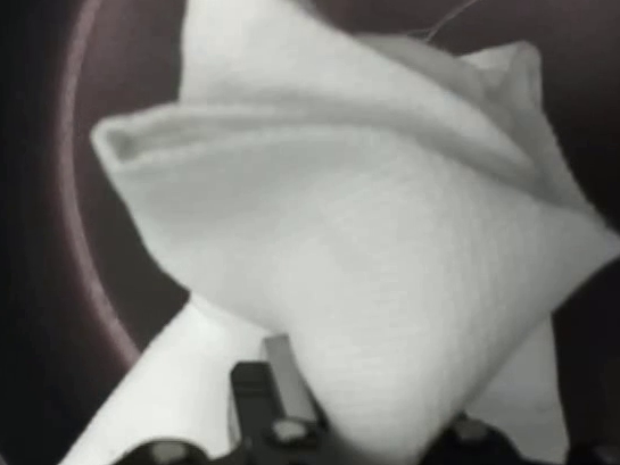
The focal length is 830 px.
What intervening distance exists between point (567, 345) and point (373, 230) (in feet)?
0.471

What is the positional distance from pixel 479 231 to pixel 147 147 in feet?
0.193

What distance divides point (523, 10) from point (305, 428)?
0.163 metres

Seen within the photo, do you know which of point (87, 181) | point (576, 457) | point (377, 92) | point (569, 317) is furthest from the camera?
point (87, 181)

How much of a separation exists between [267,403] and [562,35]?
0.156 metres

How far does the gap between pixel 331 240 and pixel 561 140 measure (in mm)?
128

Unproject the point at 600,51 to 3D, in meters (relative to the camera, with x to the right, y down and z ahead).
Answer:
(0.076, -0.048, 0.246)

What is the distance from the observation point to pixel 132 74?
281 mm

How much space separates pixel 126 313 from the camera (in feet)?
0.994

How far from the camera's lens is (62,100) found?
11.33 inches

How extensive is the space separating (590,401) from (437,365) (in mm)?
149

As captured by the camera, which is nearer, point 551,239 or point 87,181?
point 551,239

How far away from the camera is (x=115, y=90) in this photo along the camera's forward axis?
284 mm

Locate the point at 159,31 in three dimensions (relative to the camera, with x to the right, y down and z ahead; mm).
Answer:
(-50, -66, 276)

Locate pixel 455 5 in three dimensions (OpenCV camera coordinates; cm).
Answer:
(4.0, -6.4, 25.2)

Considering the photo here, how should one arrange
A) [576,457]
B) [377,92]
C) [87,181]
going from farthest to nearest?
[87,181] → [377,92] → [576,457]

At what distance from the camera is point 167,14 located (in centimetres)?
27.4

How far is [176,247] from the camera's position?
160 mm

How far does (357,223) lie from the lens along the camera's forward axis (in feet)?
0.467

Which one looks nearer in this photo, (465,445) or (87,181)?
(465,445)

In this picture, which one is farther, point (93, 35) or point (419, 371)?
point (93, 35)

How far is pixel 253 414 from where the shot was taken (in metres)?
0.131

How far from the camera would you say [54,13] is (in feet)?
0.910
